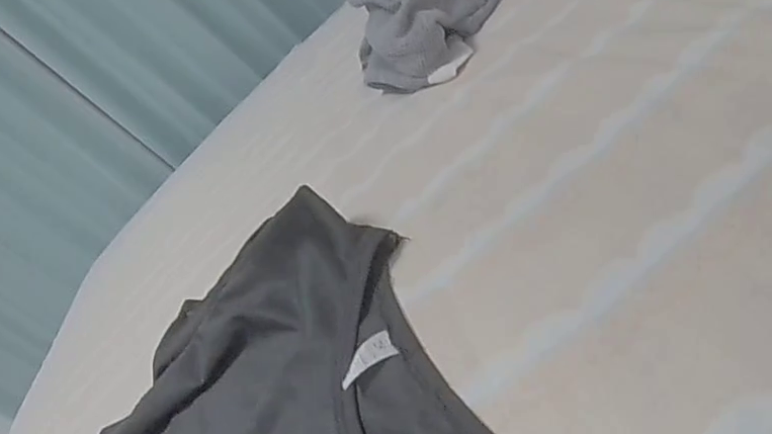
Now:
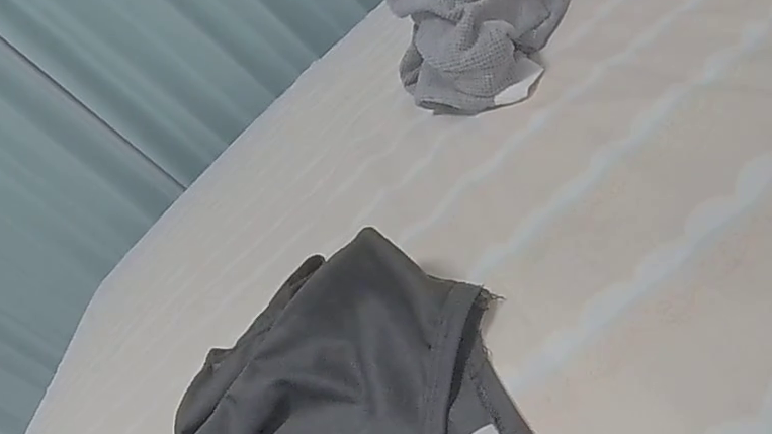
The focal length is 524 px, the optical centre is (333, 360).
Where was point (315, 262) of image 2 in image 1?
[268, 220]
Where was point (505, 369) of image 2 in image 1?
[401, 290]
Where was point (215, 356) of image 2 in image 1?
[188, 306]
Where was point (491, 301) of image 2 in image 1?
[399, 242]
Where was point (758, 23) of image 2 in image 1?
[644, 2]
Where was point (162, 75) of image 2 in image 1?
[152, 59]
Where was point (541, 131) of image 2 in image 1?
[461, 104]
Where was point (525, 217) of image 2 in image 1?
[436, 175]
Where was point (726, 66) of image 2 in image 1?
[610, 40]
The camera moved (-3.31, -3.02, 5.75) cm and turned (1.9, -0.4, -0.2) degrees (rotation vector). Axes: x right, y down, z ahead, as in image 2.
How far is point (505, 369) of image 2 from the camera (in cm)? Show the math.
In image 1: (401, 290)
Lens distortion: small
Without the rotation = (401, 290) rotated by (-1.9, 0.4, 0.2) degrees = (405, 308)
Parallax in x = 405 − 505 = -100 px
Pixels from centre = 405 − 333 = 72 px
Depth = (focal length × move right − pixels from centre × move ahead) / parallax = (524 × (-3.31) − 72 × 5.75) / (-100) = (-1734.44 − 414) / (-100) = -2148.44 / (-100) = 21.5 cm
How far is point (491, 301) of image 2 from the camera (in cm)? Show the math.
In image 1: (399, 242)
Lens distortion: small
Without the rotation = (399, 242) rotated by (-1.9, 0.4, 0.2) degrees = (403, 260)
Parallax in x = 403 − 491 = -88 px
Pixels from centre = 403 − 333 = 70 px
Depth = (focal length × move right − pixels from centre × move ahead) / parallax = (524 × (-3.31) − 70 × 5.75) / (-88) = (-1734.44 − 402.5) / (-88) = -2136.94 / (-88) = 24.3 cm
